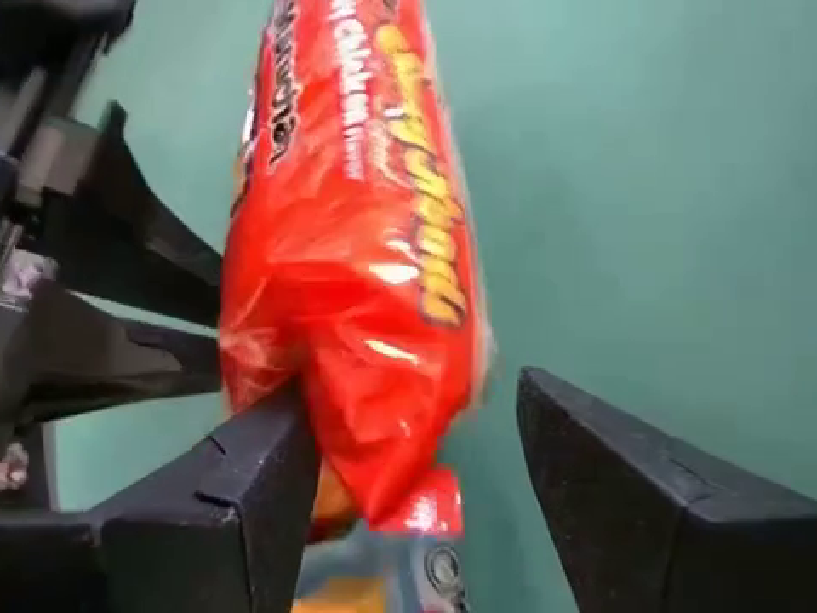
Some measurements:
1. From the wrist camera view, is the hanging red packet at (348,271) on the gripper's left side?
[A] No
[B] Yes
[B]
